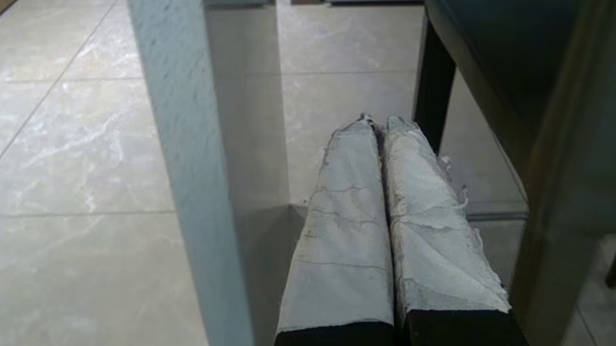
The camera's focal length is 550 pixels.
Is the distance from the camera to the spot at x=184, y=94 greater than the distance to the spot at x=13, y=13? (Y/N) N.
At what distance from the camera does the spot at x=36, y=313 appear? 94 centimetres.
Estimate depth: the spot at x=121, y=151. 130 centimetres.
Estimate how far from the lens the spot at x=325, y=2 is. 199 centimetres.
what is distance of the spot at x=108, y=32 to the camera 183 centimetres.
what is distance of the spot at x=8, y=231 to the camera 110 centimetres.
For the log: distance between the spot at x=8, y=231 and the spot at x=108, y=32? 94 centimetres.
